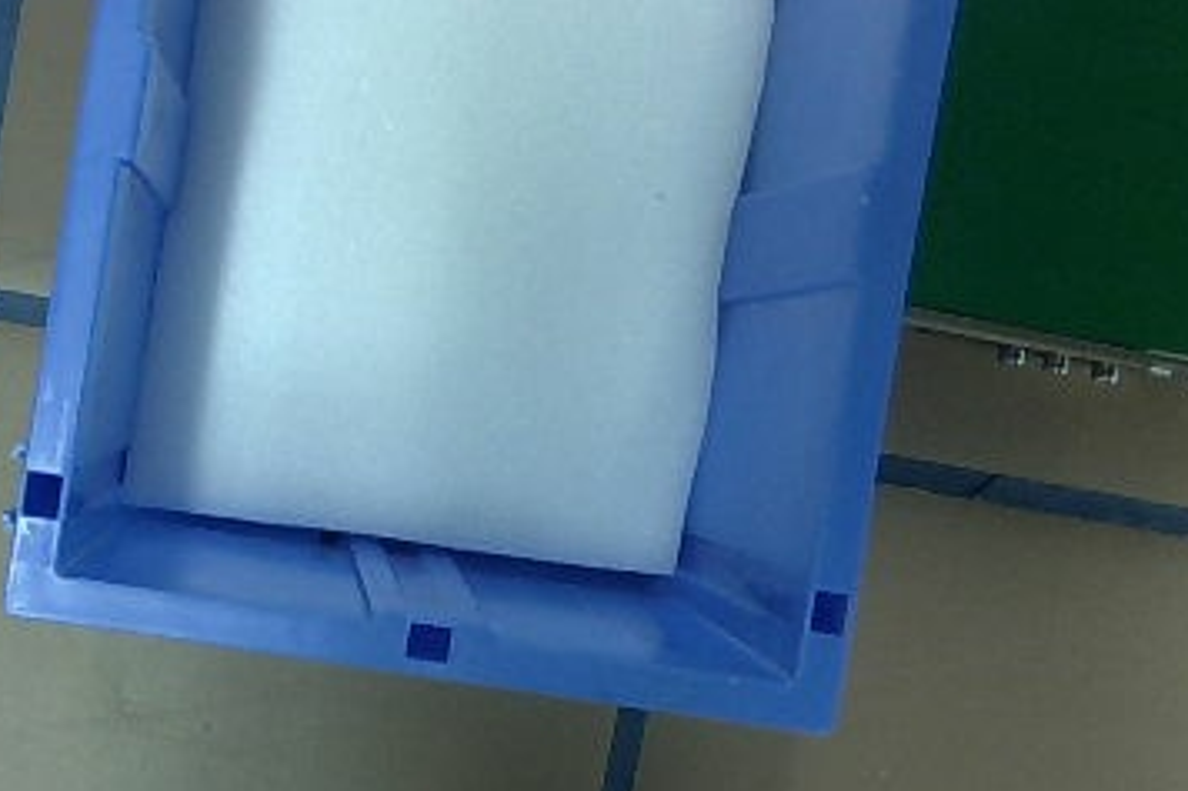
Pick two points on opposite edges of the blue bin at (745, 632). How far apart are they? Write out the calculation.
Physical size ≈ 19.6 cm
Opposite edges: (89, 67), (918, 187)
Size in pixels = √((918 − 89)² + (187 − 67)²) = 838 px
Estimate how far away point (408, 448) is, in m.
0.458
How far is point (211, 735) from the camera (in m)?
0.494
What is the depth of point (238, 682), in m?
0.494
